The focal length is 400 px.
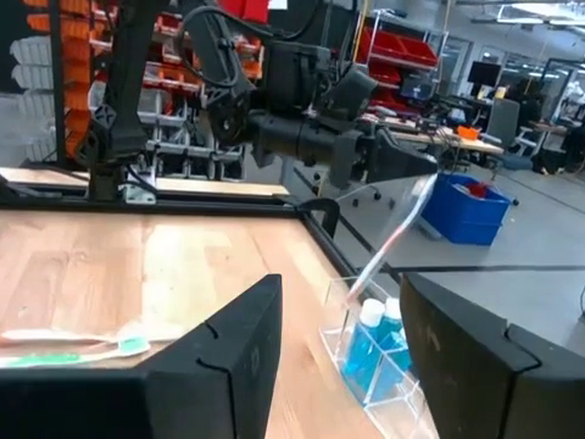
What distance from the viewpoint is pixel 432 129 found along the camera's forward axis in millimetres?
2817

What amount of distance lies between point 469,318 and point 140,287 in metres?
0.509

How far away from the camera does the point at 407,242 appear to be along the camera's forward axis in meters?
2.900

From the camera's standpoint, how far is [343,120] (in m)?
0.432

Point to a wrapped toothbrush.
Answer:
(391, 234)

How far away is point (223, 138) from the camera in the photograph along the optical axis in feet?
1.597

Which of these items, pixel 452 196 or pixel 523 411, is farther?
pixel 452 196

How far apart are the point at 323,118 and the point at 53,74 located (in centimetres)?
251.2

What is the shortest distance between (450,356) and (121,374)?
0.208 ft

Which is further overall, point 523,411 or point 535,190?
point 535,190

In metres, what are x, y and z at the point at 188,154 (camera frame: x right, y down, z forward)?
(-0.602, -0.378, 2.294)

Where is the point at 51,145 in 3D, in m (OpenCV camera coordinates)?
(-1.567, -0.481, 2.587)

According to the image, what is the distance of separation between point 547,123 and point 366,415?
6050 millimetres

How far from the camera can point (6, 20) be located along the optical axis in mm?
3475

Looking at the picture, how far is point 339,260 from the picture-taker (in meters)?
0.654

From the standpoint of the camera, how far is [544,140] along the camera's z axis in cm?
527.1

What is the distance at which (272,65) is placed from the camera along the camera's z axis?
1.451 feet

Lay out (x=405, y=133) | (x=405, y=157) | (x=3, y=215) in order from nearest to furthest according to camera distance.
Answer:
(x=405, y=157), (x=3, y=215), (x=405, y=133)
